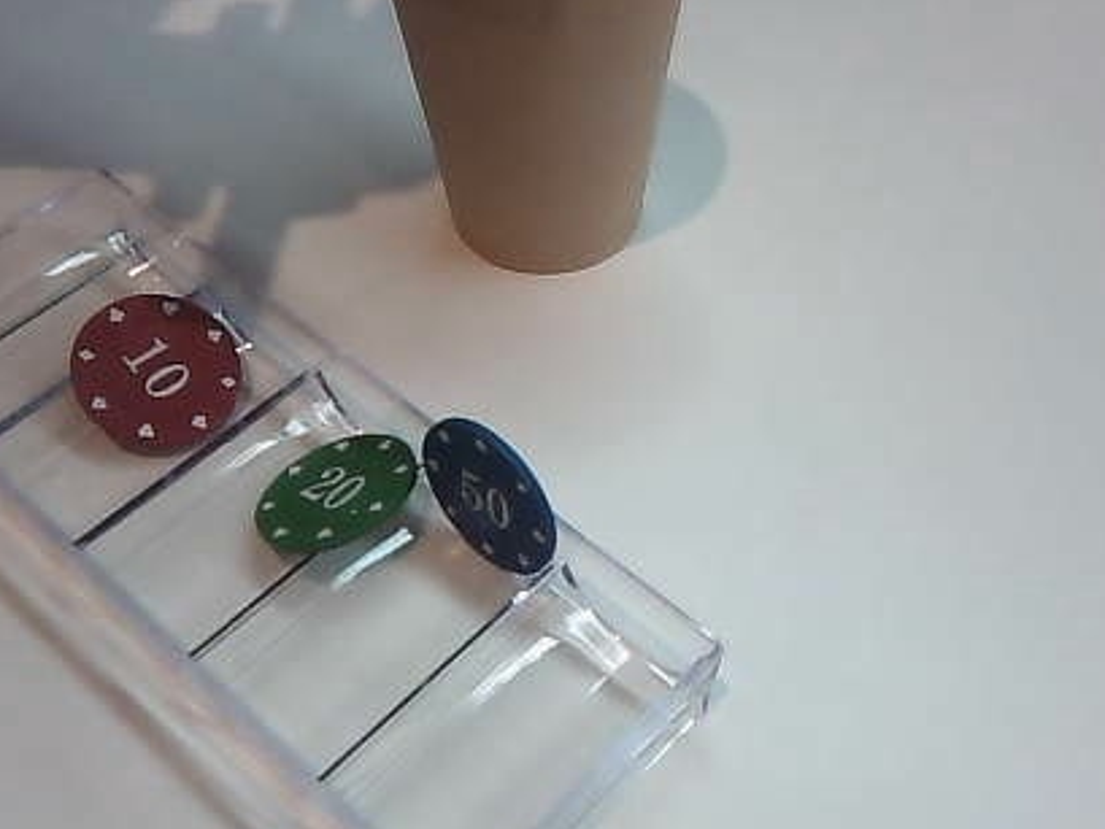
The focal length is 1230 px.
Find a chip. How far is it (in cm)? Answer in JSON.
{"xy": [155, 371], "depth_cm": 29.5}
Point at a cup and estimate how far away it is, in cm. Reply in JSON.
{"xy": [533, 12], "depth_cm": 25.6}
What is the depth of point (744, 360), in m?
0.31
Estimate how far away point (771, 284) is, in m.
0.32
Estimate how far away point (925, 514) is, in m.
0.28
